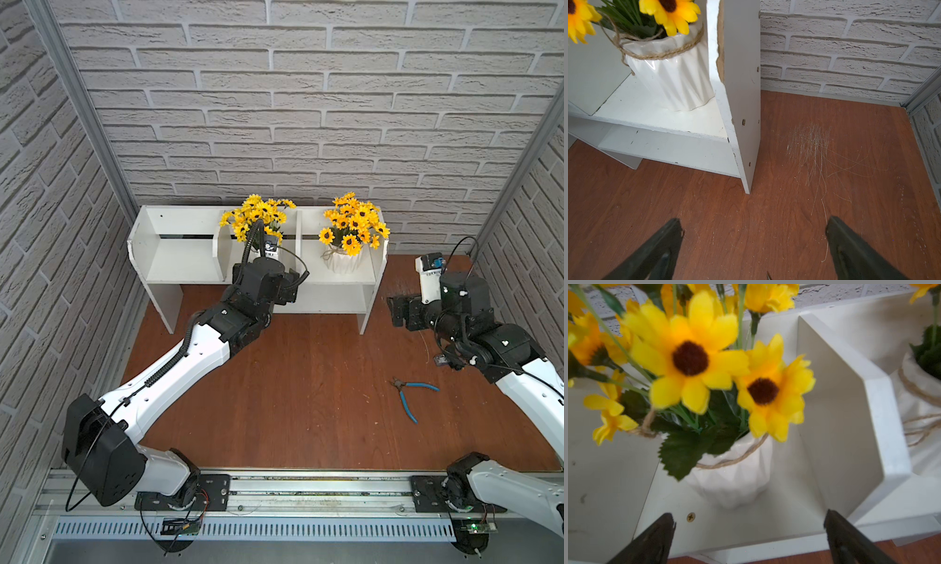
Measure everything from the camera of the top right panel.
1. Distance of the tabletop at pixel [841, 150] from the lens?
0.428 meters
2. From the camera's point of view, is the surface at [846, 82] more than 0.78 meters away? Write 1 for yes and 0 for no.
0
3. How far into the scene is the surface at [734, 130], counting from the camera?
0.164 meters
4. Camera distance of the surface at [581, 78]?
0.192 meters
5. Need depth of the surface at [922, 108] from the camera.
0.463 meters
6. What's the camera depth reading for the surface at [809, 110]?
0.498 meters
